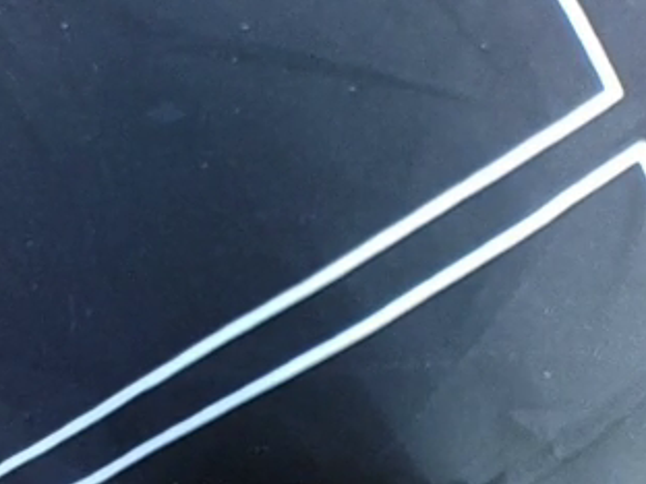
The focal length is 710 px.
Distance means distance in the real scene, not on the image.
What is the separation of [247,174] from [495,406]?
0.04m

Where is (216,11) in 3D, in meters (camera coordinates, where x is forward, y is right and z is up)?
(0.071, -0.011, 0.024)

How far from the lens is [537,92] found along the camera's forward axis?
75mm

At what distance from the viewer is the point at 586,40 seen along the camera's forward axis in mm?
73

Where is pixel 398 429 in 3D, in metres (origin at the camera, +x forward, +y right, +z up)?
(0.086, 0.010, -0.023)

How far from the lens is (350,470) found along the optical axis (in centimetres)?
8.7

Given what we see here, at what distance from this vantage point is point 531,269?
0.265 ft

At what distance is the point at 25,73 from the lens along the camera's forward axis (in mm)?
72

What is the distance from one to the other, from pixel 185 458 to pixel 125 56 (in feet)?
0.16

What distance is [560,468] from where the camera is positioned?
3.51 inches

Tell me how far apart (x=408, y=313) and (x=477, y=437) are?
0.067ft

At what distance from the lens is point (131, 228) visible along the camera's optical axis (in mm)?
77

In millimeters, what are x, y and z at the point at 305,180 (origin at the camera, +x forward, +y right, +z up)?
(77, -2, 7)

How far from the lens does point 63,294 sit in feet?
0.26

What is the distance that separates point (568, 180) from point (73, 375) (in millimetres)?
63

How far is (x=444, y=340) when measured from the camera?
0.08 m
